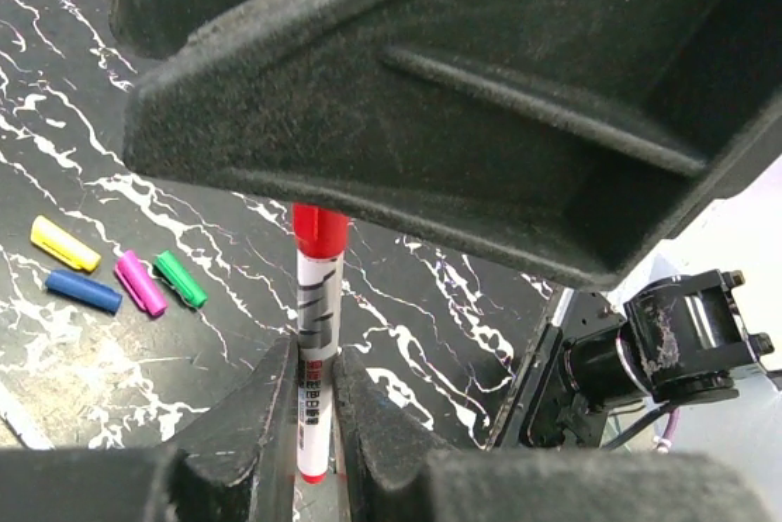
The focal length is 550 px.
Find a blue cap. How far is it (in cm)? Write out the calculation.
Pixel: (73, 284)
Edges: (47, 276), (120, 302)
Span in the image = √((120 - 47)² + (302 - 276)²) = 77 px
Actual span ≈ 4.2 cm
Distance = focal length × actual span / span in the image = 550 × 4.2 / 77 = 30.0 cm
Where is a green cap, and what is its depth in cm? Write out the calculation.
Pixel: (168, 263)
Edges: (159, 255), (202, 305)
Span in the image = √((202 - 159)² + (305 - 255)²) = 66 px
Actual span ≈ 4.1 cm
Distance = focal length × actual span / span in the image = 550 × 4.1 / 66 = 34.2 cm
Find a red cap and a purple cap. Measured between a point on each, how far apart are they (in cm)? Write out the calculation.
Red cap: pixel (321, 228), depth ≈ 10.7 cm
Purple cap: pixel (130, 270), depth ≈ 33.2 cm
Gap across the image ≈ 11.5 cm
Depth gap = 33.2 - 10.7 = 22.5 cm
Distance = √(gap across the image² + depth gap²) = √(11.5² + 22.5²) = 25.3 cm
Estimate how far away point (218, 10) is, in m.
0.098
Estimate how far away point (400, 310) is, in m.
0.427
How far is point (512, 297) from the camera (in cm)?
49.3
